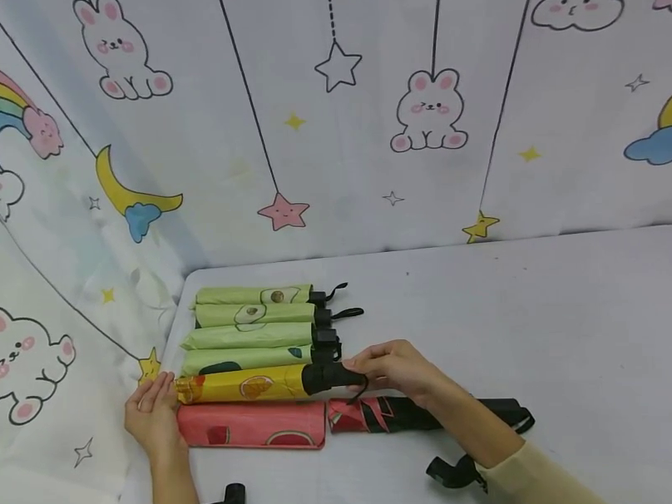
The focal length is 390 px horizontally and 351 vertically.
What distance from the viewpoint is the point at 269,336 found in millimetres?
661

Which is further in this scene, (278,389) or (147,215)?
(147,215)

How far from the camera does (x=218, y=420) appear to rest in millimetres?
574

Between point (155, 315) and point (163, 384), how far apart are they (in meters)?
0.171

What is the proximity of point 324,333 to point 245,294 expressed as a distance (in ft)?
0.603

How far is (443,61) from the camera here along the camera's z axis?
1.830ft

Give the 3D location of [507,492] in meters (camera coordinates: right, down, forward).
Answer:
(0.186, 0.292, 0.436)

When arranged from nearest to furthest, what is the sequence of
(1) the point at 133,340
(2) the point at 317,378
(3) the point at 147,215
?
1. (2) the point at 317,378
2. (1) the point at 133,340
3. (3) the point at 147,215

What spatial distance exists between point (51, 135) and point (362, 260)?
600mm

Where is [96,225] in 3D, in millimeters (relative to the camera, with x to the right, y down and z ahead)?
(-371, -47, 573)

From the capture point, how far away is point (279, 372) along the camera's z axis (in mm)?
555

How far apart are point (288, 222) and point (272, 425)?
416 millimetres

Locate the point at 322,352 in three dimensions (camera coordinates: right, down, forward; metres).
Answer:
(-0.023, 0.188, 0.655)

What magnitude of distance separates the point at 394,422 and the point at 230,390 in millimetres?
249

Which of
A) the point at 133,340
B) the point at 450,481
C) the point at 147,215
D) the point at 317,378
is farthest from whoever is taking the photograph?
the point at 147,215

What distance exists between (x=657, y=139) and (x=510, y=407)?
52.4 cm

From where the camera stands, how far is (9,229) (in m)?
0.392

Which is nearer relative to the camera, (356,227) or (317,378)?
(317,378)

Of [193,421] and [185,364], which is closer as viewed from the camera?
[193,421]

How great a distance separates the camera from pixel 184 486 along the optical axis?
0.471m

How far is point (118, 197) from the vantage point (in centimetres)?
66.9

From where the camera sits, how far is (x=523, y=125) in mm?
647

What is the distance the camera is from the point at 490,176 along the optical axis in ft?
2.382
